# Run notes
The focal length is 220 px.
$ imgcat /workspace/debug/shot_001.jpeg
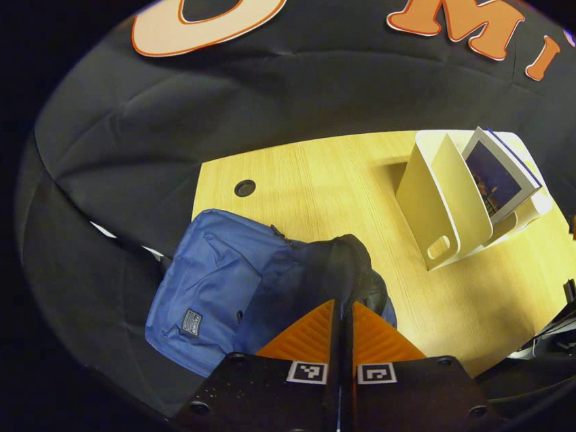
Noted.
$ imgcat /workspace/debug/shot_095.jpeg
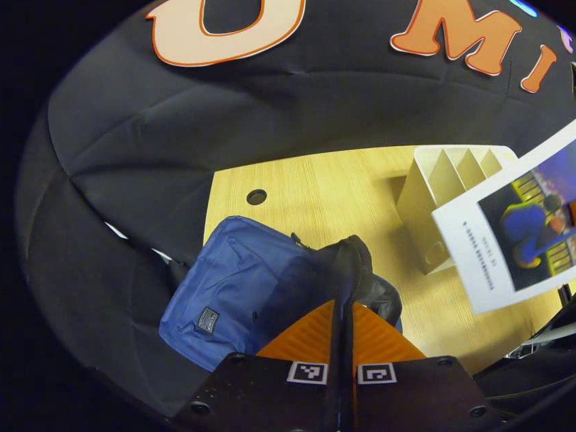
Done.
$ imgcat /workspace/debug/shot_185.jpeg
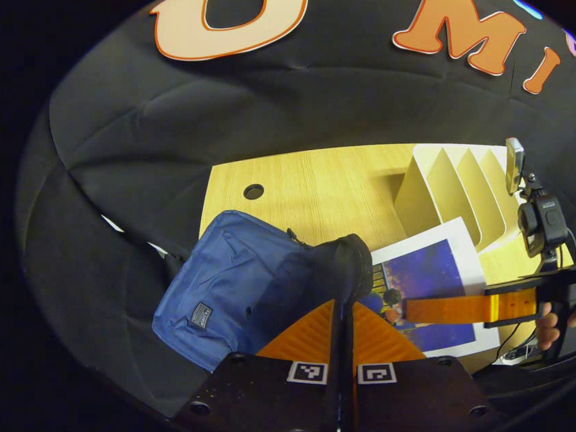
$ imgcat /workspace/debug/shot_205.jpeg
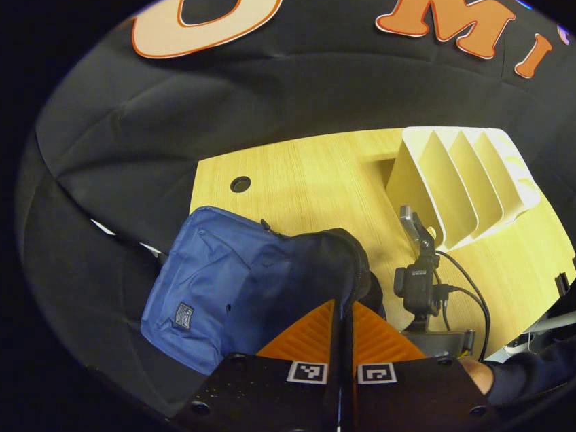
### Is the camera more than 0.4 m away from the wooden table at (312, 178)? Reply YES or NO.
YES

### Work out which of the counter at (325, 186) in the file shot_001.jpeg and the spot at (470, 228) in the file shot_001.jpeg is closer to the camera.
the spot at (470, 228) in the file shot_001.jpeg

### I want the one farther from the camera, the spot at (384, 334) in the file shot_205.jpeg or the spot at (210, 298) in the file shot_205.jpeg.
the spot at (210, 298) in the file shot_205.jpeg

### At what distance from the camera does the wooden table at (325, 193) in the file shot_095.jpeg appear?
0.585 m

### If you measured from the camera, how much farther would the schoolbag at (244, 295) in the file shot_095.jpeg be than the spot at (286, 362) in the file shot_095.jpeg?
0.278 m

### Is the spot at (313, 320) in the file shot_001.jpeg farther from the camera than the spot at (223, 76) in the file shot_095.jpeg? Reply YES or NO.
NO

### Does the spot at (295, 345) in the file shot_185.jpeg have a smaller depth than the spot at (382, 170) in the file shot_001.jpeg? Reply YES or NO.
YES

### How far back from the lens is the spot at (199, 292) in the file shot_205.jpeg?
0.326 m

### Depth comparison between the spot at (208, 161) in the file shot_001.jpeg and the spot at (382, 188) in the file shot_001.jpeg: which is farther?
the spot at (208, 161) in the file shot_001.jpeg

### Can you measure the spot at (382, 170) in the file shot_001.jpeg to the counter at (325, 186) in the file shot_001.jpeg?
0.162 m

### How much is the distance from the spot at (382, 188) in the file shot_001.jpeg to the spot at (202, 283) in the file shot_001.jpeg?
0.459 m

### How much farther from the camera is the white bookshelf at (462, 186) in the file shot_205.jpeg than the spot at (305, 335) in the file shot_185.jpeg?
0.199 m

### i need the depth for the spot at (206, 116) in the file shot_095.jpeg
0.455 m

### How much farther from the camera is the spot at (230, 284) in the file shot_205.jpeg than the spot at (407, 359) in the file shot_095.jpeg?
0.275 m

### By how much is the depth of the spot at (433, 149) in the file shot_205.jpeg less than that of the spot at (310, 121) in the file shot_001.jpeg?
0.162 m

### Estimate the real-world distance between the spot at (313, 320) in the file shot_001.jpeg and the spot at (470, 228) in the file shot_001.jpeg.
0.377 m

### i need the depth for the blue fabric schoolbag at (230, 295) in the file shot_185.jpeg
0.341 m

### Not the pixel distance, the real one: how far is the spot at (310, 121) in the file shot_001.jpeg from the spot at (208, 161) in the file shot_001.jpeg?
0.337 m

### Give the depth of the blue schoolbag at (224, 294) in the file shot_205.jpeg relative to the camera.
0.330 m

